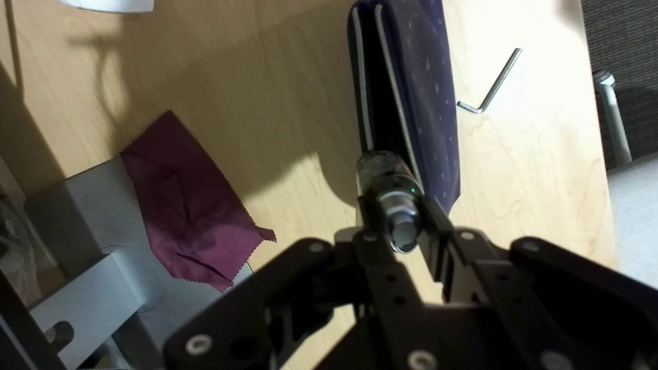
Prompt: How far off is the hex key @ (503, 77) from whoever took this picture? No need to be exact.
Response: Approx. 0.31 meters

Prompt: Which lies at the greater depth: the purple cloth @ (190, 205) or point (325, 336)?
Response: Point (325, 336)

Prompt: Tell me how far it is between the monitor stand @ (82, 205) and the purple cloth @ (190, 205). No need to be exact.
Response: Approx. 0.12 meters

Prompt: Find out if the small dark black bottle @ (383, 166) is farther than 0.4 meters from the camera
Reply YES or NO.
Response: NO

